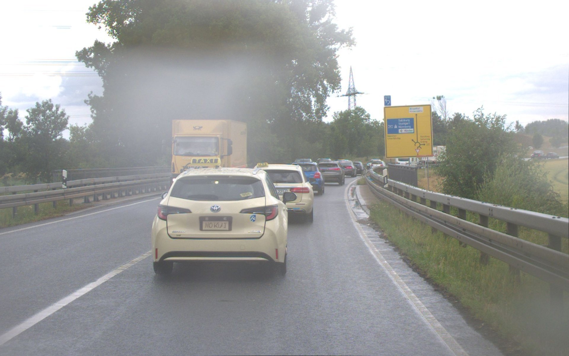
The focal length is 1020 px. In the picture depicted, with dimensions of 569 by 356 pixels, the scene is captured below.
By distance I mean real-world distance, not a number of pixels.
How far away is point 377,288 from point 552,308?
2710 mm

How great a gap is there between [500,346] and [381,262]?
23.7ft

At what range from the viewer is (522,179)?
82.1ft

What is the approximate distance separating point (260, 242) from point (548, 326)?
428cm

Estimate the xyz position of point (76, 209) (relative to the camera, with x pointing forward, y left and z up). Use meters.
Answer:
(30.76, 6.24, -1.06)

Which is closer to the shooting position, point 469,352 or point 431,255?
point 469,352

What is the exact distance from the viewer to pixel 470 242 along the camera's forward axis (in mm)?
13470

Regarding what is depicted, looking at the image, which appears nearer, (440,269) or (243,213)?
(243,213)

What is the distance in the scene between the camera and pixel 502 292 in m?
11.0

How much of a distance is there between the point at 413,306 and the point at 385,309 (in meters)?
0.34

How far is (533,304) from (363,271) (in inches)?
152

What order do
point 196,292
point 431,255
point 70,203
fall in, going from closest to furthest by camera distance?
1. point 196,292
2. point 431,255
3. point 70,203

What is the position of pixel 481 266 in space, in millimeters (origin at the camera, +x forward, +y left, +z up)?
(13369, -2621, -1202)

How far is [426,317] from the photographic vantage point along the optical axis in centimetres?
993

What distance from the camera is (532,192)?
2733 centimetres

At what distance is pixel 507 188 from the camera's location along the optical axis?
80.0 feet

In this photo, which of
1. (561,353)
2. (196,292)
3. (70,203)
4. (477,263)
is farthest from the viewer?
(70,203)

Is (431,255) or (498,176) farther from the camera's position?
(498,176)

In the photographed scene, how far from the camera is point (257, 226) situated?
1245cm

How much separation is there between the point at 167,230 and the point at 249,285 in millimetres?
1225

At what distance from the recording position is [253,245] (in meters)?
12.4

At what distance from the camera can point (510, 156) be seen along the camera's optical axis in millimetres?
27342

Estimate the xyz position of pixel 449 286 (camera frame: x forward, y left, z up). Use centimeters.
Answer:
(1212, -199, -132)
